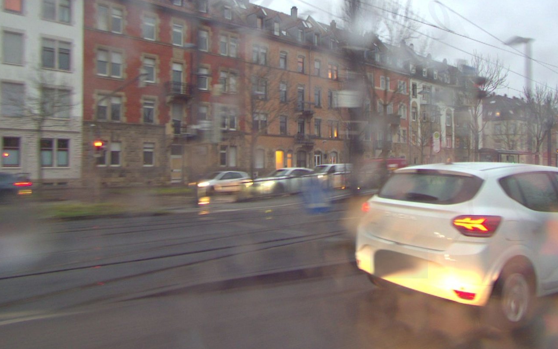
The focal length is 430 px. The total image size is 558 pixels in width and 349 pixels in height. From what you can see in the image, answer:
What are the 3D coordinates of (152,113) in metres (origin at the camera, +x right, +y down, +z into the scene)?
(-10.98, -5.13, 36.86)

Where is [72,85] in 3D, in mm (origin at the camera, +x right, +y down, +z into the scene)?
(-15755, -6506, 32441)

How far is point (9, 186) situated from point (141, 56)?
19503 mm

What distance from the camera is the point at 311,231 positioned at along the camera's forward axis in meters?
6.67

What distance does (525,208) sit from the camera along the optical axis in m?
4.02

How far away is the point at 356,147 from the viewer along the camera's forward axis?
663 centimetres

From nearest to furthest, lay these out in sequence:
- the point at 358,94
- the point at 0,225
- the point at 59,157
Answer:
the point at 358,94
the point at 0,225
the point at 59,157

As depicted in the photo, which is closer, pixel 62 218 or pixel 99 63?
pixel 62 218

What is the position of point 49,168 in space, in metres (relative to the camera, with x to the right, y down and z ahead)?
(-16.88, -0.49, 31.60)

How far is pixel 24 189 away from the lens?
1992 centimetres

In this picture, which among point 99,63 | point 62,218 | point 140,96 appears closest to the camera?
point 62,218

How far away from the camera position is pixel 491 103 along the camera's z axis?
3186 centimetres

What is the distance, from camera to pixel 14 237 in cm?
865

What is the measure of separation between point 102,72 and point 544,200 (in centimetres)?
3519

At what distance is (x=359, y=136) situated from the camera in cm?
676

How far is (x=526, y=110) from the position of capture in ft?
34.0

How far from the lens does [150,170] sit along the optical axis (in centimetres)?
3670

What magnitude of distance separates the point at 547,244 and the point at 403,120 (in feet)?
201

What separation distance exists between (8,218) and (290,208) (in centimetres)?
827

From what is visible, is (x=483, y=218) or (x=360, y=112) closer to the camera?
(x=483, y=218)

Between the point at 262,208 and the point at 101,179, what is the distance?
30.4 m

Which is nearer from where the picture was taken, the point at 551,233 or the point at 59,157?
the point at 551,233

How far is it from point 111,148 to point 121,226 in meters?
26.5
